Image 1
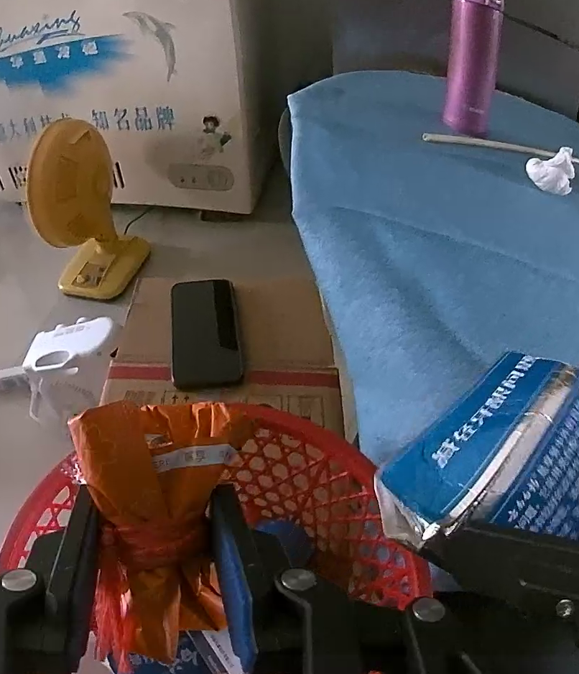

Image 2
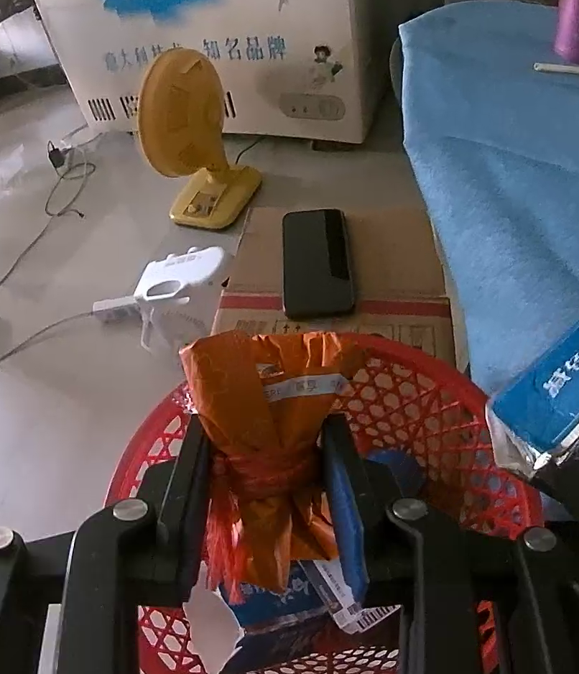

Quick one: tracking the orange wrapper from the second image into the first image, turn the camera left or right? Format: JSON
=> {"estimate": "left"}
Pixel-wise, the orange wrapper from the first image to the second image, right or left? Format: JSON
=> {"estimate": "right"}
